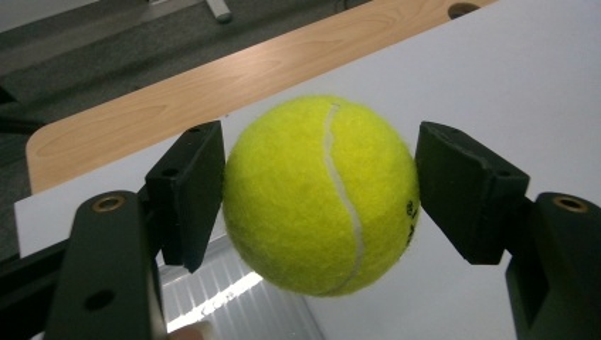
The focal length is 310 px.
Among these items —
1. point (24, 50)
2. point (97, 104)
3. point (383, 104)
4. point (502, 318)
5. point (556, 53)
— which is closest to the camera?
point (502, 318)

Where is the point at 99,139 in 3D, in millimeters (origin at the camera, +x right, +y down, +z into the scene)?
(-217, -33, 330)

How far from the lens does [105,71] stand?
1.259 metres

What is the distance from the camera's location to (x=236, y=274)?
0.240 meters

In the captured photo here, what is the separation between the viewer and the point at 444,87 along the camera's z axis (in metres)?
0.325

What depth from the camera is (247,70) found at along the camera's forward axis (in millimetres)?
372

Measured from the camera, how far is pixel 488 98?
0.318 meters

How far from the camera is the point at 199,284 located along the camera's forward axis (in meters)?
0.237

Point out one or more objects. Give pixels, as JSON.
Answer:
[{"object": "held ball", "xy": [322, 194]}]

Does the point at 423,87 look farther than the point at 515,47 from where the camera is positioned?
No

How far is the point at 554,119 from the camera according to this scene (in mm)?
304

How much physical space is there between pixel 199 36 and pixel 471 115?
1324 millimetres

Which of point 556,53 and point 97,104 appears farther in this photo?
point 97,104

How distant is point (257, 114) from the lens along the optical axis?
0.316 m

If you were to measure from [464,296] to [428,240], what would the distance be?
0.155 ft

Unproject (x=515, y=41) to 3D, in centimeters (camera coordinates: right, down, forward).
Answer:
(25.0, -15.0, 35.5)

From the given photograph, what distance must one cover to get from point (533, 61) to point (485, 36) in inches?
2.34

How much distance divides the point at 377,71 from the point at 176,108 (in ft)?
0.751
